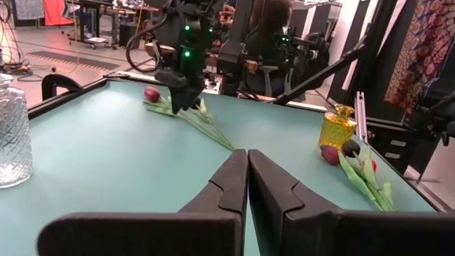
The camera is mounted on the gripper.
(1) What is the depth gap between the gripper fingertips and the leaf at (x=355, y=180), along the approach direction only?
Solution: Looks like 286mm.
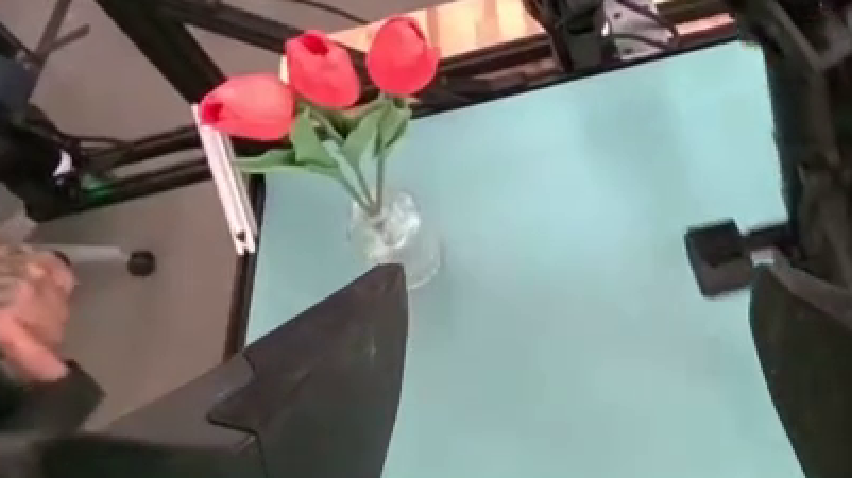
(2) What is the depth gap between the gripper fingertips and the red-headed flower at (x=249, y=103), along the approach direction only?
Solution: Looks like 230mm.
